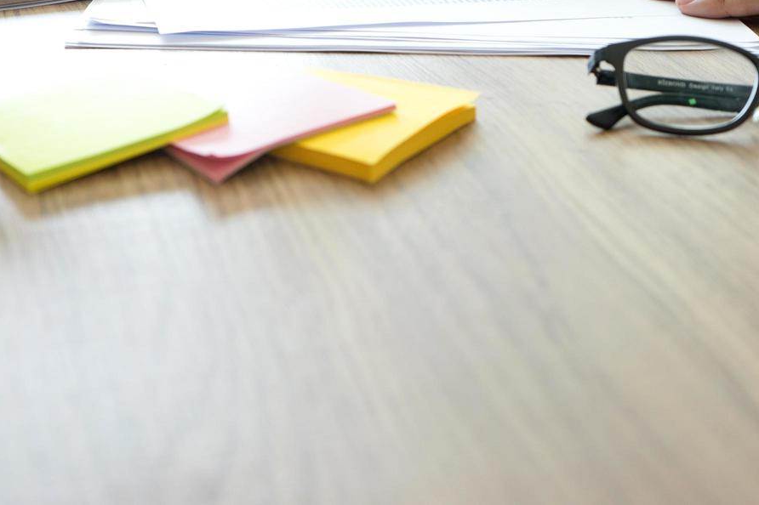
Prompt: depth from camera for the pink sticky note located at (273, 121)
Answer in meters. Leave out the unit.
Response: 0.535

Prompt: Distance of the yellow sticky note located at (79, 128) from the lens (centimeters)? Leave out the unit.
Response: 53.1

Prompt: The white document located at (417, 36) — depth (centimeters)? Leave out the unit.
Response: 62.8

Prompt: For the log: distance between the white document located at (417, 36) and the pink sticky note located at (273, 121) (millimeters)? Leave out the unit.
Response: 116

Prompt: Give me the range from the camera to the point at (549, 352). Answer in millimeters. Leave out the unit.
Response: 439

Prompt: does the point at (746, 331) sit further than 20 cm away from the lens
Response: yes

